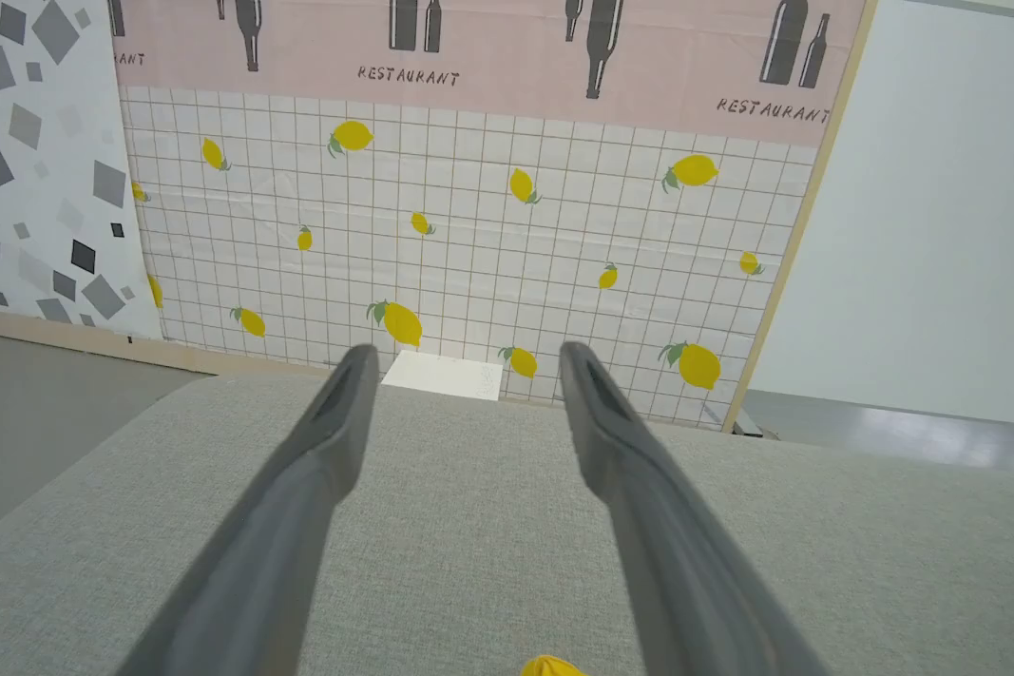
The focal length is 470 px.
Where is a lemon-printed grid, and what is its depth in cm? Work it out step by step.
Location: (491, 277)
Edges: (141, 217), (769, 288)
Span in the image = √((769 − 141)² + (288 − 217)²) = 632 px
Real span ≈ 123.6 cm
Depth = focal length × real span / span in the image = 470 × 123.6 / 632 = 91.9 cm
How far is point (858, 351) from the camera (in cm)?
99.8
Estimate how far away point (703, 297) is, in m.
0.838
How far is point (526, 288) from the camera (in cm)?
88.8
